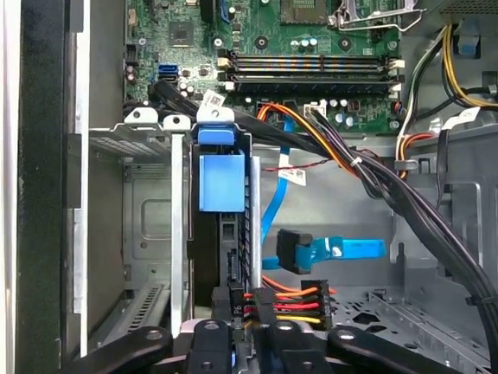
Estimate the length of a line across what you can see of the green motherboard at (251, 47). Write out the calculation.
True size ≈ 23.8 cm
Endpoints: (130, 47), (399, 47)
Apparent size = 399 − 130 = 269 px
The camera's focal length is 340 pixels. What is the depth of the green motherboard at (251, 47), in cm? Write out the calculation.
Depth = focal length × true size / apparent size = 340 × 23.8 / 269 = 30.1 cm
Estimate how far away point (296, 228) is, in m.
0.317
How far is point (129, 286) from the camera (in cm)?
30.6
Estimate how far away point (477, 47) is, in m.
0.320
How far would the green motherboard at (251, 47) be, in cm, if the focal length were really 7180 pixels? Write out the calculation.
Depth = focal length × true size / apparent size = 7180 × 23.8 / 269 = 635.3 cm
